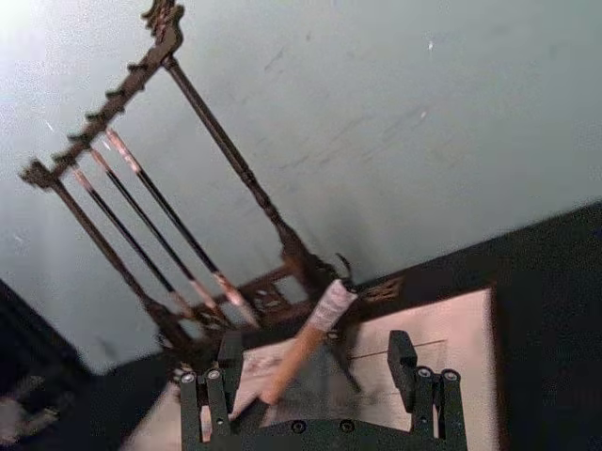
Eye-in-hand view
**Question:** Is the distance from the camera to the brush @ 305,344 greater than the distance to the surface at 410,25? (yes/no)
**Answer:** no

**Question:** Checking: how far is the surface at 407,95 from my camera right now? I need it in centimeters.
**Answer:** approx. 36.9 cm

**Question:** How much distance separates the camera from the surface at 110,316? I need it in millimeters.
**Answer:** approx. 808 mm

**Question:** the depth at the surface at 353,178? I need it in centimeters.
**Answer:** approx. 43.5 cm

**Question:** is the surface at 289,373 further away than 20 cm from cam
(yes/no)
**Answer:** yes

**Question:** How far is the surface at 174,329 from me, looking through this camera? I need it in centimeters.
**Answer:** approx. 49.5 cm

